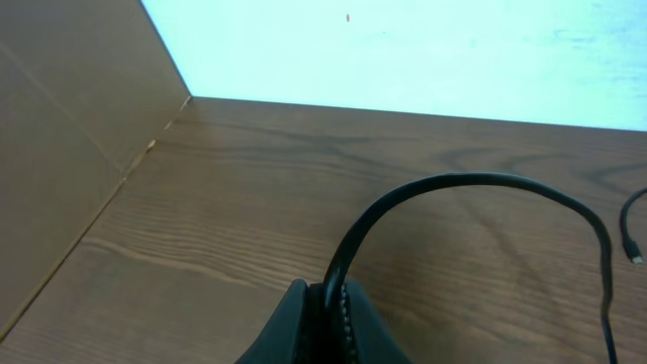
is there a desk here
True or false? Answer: true
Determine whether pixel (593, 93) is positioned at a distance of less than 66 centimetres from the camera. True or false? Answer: true
